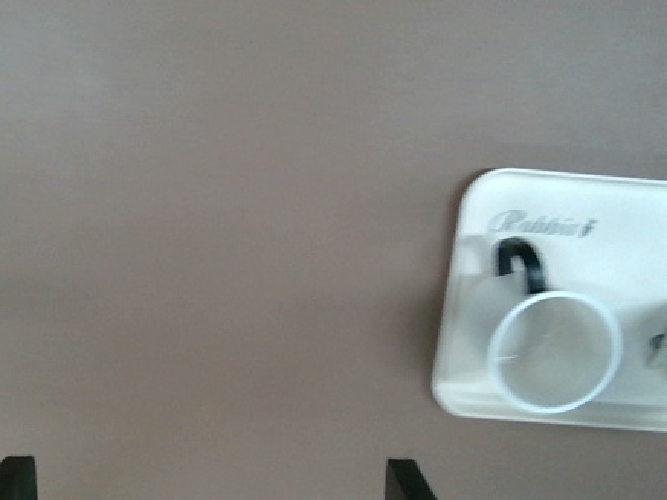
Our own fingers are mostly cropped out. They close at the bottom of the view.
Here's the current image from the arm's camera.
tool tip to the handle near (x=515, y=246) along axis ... 29 cm
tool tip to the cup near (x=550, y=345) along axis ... 33 cm
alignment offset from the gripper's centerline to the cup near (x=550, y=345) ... right by 27 cm; down by 3 cm
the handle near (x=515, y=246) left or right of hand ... right
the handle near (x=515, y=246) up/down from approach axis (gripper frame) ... up by 5 cm
